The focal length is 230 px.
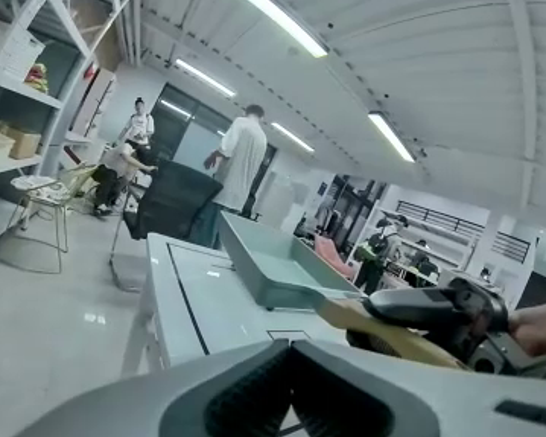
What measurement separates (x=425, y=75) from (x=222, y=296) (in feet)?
9.34

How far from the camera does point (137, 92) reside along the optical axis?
4.27m

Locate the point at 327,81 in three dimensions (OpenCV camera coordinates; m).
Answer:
(0.754, -1.969, 2.981)

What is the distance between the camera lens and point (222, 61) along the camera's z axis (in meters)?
3.54

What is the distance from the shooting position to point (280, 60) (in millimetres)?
2971

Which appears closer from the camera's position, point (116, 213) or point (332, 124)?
point (116, 213)

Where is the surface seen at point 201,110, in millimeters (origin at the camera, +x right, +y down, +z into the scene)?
(-1646, -2477, 4957)

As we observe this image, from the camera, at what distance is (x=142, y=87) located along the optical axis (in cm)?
428.6

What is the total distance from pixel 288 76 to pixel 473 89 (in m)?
2.57

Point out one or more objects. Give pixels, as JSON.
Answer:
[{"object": "pan", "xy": [277, 271]}]

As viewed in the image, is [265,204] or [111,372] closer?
[111,372]

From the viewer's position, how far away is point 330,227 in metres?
4.82

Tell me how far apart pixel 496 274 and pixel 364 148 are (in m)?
4.05

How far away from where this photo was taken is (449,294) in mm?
181

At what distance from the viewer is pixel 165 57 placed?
4080 mm

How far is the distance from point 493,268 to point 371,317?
5.91 meters

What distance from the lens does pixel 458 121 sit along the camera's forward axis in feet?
7.37
